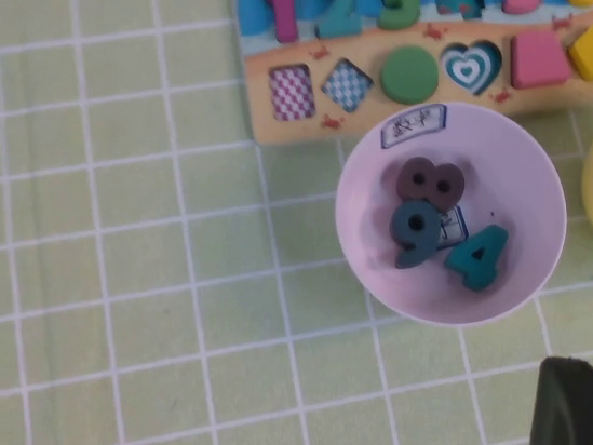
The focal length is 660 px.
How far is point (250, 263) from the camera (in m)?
0.371
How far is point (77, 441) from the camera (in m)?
0.352
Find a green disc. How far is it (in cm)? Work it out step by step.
Pixel: (408, 78)
Edge pixels: (380, 75), (437, 75)
Size in the image = 437 − 380 = 57 px
Physical size ≈ 3.4 cm
Distance = focal length × physical size / size in the image = 660 × 3.4 / 57 = 39.4 cm
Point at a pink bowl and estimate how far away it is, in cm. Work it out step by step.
Pixel: (514, 193)
Edge pixels: (336, 213), (565, 213)
Size in the image = 565 − 336 = 229 px
Physical size ≈ 11.7 cm
Distance = focal length × physical size / size in the image = 660 × 11.7 / 229 = 33.7 cm
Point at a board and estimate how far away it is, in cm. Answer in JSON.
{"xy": [318, 85], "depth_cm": 38.7}
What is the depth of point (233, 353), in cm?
36.2
